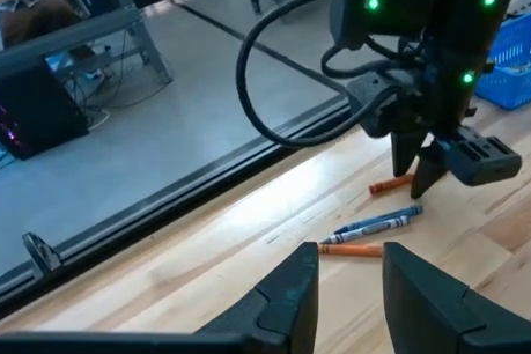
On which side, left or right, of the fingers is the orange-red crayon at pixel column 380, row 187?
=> Right
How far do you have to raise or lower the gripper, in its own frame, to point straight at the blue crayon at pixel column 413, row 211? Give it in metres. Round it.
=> 0.09 m down
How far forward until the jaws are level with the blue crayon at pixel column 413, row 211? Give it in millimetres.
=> Approx. 252 mm
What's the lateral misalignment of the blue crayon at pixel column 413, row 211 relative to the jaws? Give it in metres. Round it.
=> 0.08 m to the right
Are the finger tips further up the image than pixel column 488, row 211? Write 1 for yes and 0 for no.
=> 0
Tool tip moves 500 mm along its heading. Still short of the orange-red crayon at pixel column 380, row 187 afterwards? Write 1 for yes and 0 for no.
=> 0
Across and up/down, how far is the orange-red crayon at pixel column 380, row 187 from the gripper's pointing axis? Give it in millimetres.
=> 55 mm to the right, 76 mm down
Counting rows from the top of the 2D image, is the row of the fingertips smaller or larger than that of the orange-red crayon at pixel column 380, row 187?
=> Larger
